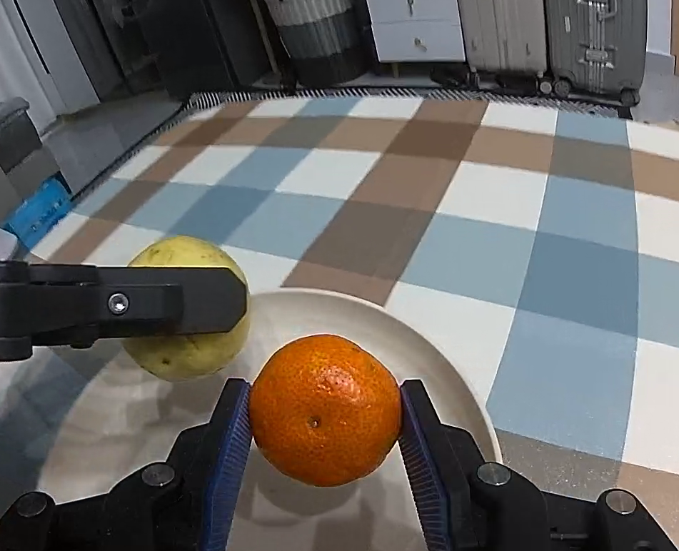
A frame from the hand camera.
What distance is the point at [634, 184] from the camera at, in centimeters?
About 27.6 cm.
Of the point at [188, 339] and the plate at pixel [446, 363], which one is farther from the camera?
The plate at pixel [446, 363].
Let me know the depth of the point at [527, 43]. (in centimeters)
About 144.6 cm.
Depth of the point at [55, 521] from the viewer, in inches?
About 2.4 in.
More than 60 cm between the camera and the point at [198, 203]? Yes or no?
No.
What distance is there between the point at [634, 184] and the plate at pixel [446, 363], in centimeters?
About 23.3 cm.
